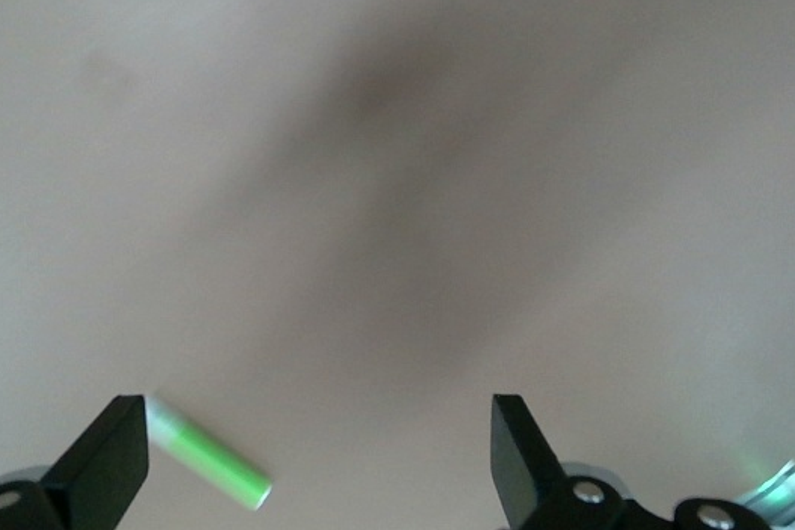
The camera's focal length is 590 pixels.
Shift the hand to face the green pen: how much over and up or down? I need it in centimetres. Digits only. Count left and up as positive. (10.2, -17.4)
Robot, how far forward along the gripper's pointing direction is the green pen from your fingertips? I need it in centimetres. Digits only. 26.4
